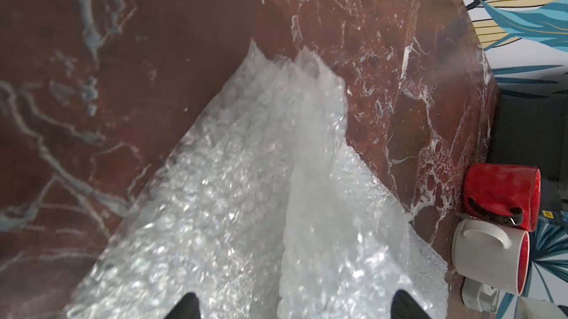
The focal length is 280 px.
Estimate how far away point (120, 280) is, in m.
0.13
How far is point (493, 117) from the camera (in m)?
0.55
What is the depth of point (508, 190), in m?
0.40
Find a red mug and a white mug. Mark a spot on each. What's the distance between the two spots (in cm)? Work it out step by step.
Red mug: pixel (501, 188), depth ≈ 40.4 cm
White mug: pixel (490, 247), depth ≈ 38.9 cm
Difference in the image plane ≈ 7.9 cm
Depth difference = 40.4 − 38.9 = 1.5 cm
Straight-line distance = √(difference in the image plane² + depth difference²) = √(7.9² + 1.5²) = 8.0 cm
